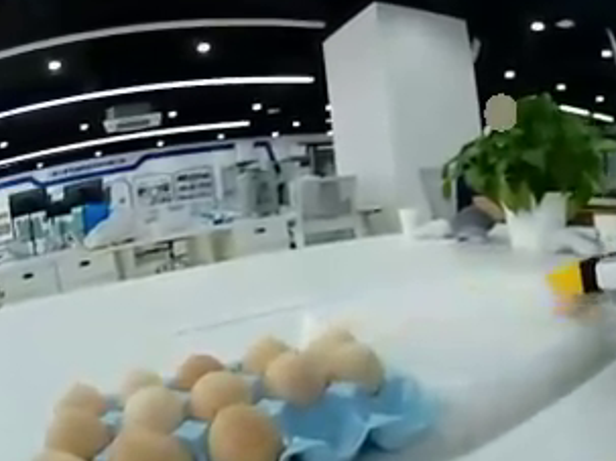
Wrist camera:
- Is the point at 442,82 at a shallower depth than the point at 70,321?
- no
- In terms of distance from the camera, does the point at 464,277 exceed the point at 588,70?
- no
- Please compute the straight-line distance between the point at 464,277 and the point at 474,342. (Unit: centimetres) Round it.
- roughly 32 cm
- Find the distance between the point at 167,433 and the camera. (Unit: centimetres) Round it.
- roughly 22 cm
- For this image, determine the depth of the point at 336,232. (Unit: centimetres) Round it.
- roughly 328 cm
